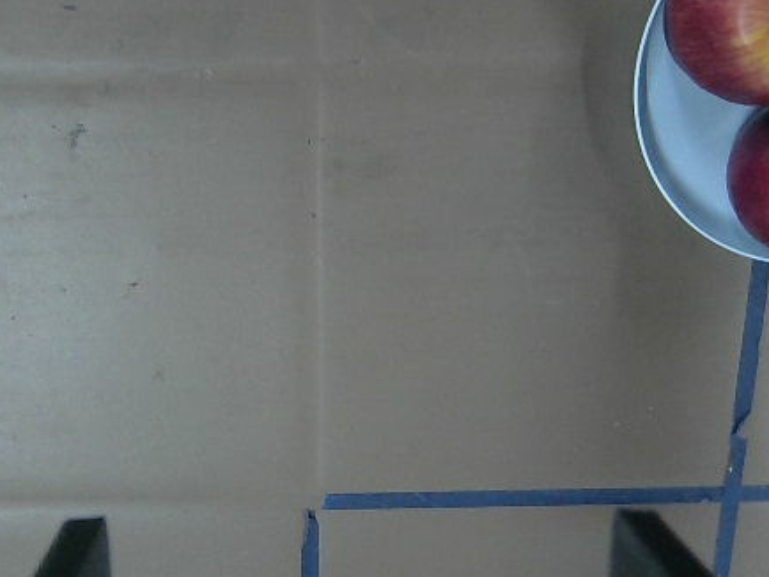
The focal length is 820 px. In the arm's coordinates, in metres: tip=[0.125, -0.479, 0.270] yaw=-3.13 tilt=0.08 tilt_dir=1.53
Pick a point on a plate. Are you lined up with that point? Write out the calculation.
Plate: pixel (686, 126)
Spot straight below the gripper: (321, 259)
Error right in the picture ~ 0.183 m
Error up in the picture ~ 0.066 m
Picture right, in the arm's axes = (cos(yaw), sin(yaw)) = (cos(-3.13), sin(-3.13)) = (-1.000, -0.012)
Picture up, in the arm's axes = (-sin(yaw), cos(yaw)) = (0.012, -1.000)
Move = error right * picture right + error up * picture up = 0.183 * (-1.000, -0.012) + 0.066 * (0.012, -1.000) = (-0.182, -0.068) m
New position = tip + move = (0.125, -0.479) + (-0.182, -0.068) = (-0.057, -0.547) m
Length of the move = sqrt((-0.182)**2 + (-0.068)**2) = 0.194 m
Lined up (within 0.02 m)? 0.194 >= 0.02, so no
